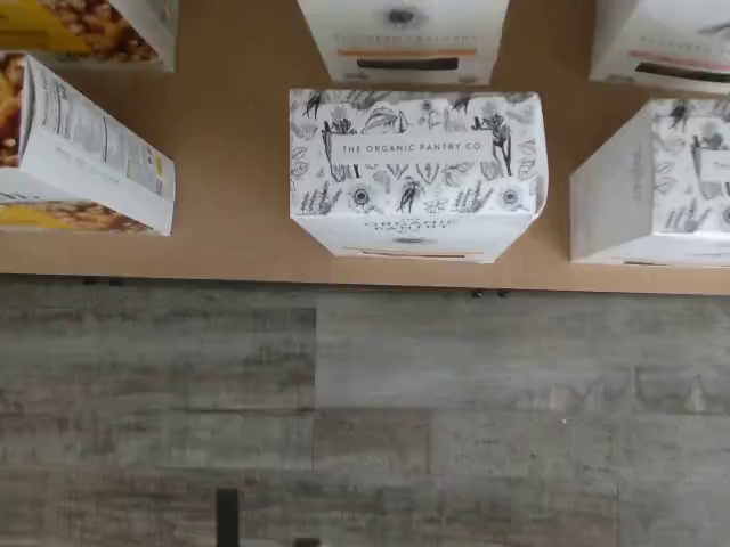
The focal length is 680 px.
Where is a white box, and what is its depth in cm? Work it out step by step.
Pixel: (404, 176)
Edge pixels: (289, 174), (546, 179)
Apparent span = √((546 − 289)² + (179 − 174)²) = 257 px
Actual span ≈ 12.3 cm
Depth = focal length × actual span / apparent span = 680 × 12.3 / 257 = 32.5 cm
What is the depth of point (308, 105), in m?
0.336
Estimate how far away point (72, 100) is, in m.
0.367
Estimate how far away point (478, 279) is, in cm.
50.9
